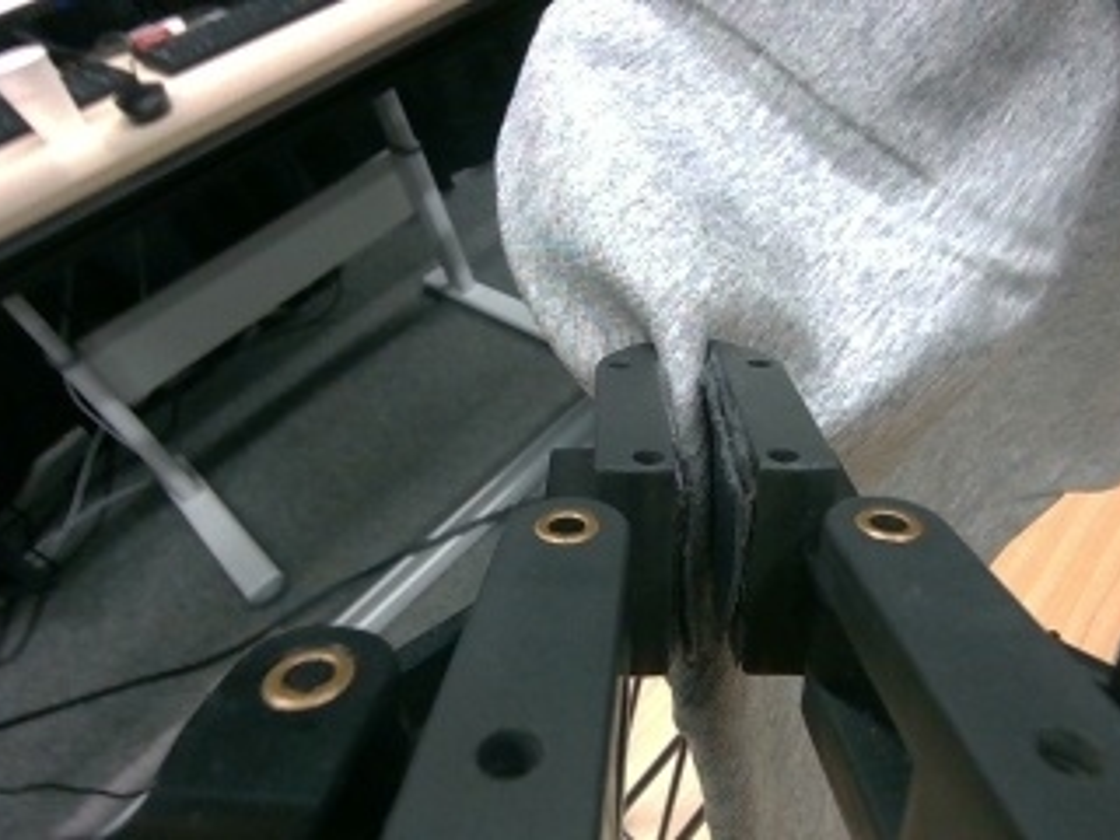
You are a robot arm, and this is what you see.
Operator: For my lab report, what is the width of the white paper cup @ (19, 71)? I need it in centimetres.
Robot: 7 centimetres
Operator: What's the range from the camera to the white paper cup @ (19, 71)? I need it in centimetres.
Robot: 88 centimetres
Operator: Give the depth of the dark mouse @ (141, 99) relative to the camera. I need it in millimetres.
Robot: 919 millimetres
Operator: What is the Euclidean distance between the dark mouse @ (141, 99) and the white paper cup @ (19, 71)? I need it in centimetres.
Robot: 12 centimetres
